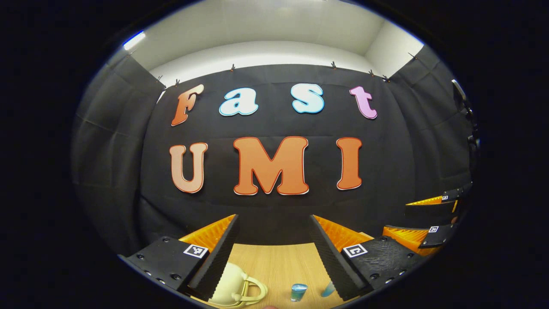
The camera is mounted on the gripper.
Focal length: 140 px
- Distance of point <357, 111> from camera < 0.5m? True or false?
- False
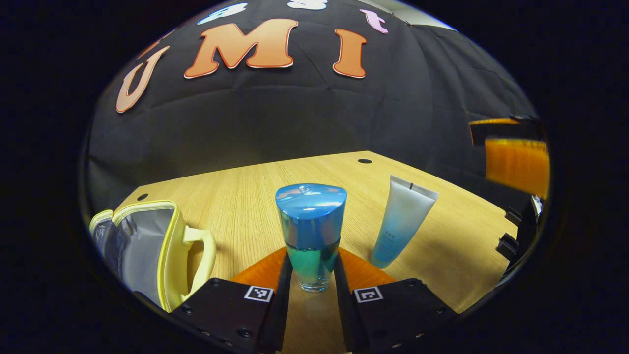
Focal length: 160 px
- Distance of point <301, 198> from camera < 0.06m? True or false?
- False
